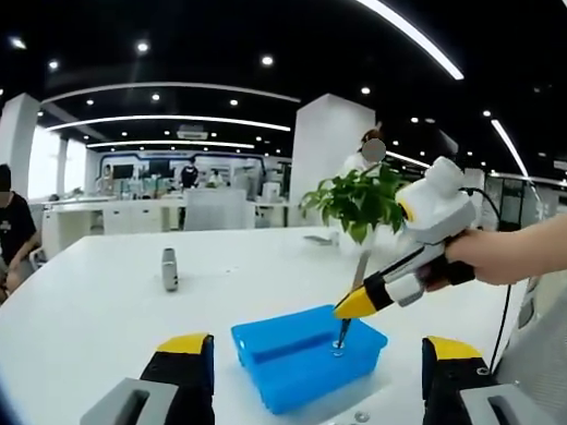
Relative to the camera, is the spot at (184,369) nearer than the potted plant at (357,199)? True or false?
True
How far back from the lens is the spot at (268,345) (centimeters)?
Approximately 28.2cm
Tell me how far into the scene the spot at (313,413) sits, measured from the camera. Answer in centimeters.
Approximately 17.6cm
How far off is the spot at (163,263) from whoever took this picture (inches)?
Approximately 17.6in
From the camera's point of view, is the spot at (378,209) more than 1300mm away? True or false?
False
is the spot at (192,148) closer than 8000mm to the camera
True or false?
True
